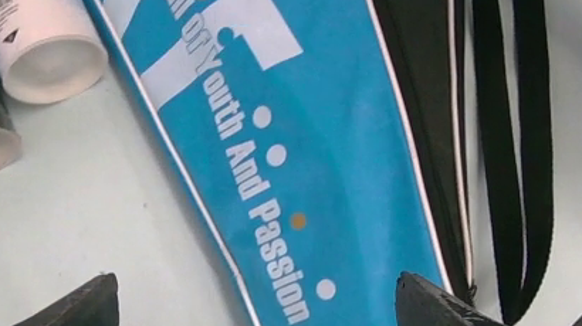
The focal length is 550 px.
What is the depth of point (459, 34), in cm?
34.3
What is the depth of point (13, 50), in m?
0.316
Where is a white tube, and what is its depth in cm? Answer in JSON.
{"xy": [50, 55], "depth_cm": 32.9}
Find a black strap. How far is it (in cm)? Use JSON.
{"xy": [520, 206], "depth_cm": 33.9}
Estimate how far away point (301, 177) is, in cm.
29.8
